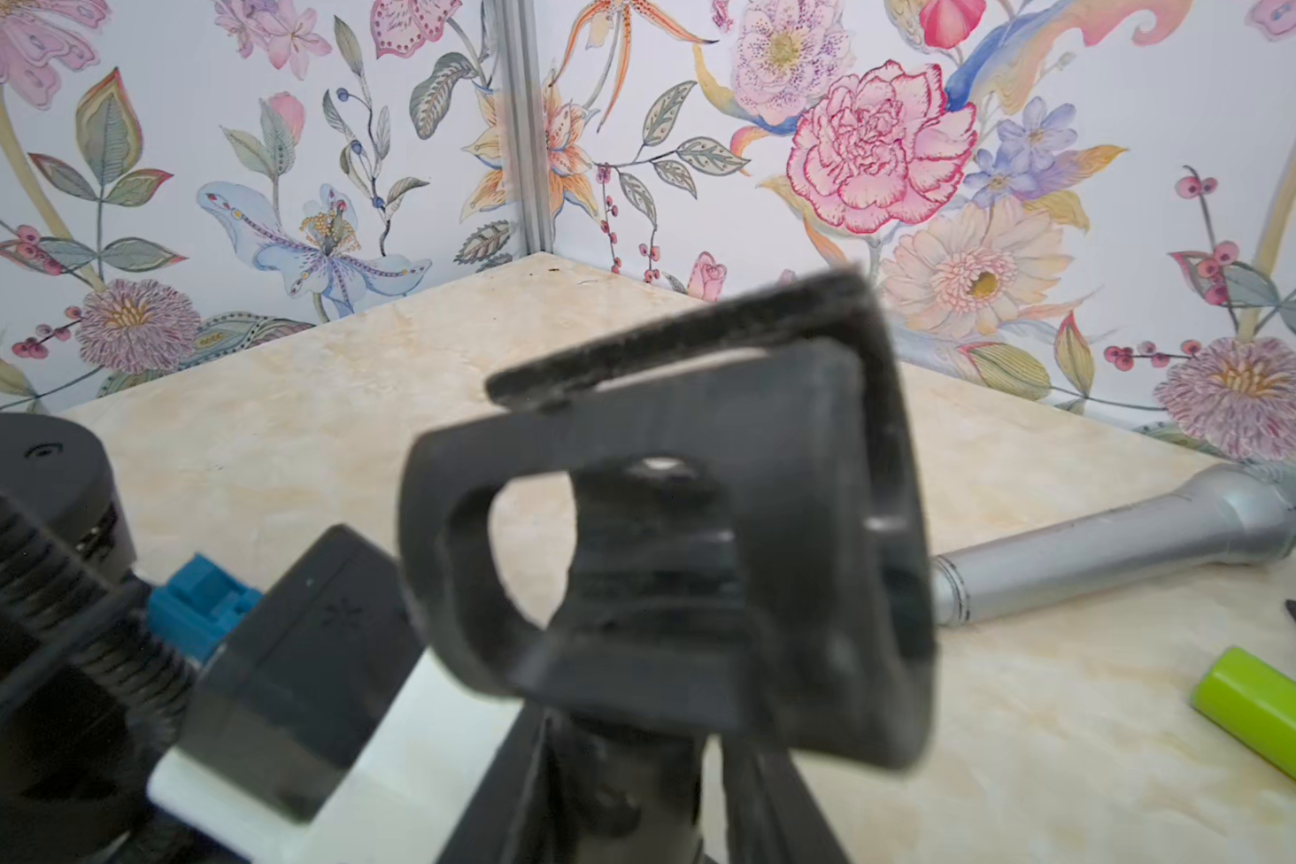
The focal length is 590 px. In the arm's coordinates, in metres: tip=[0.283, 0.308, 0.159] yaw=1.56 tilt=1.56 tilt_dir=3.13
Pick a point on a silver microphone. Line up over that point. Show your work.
Silver microphone: pixel (1247, 512)
Going straight down, the gripper lands at: (644, 739)
Gap right in the picture ≈ 0.310 m
Gap up in the picture ≈ 0.190 m
Picture right, in the arm's axes = (cos(yaw), sin(yaw)) = (cos(1.56), sin(1.56)) = (0.011, 1.000)
Picture up, in the arm's axes = (-sin(yaw), cos(yaw)) = (-1.000, 0.011)
Move = gap right × picture right + gap up × picture up = 0.310 × (0.011, 1.000) + 0.190 × (-1.000, 0.011) = (-0.187, 0.312) m
Target = tip + move = (0.283, 0.308) + (-0.187, 0.312) = (0.096, 0.620) m
Length of the move = √((-0.187)² + 0.312²) = 0.364 m
Lined up before moving (within 0.02 m)? 0.364 ≥ 0.02, so no
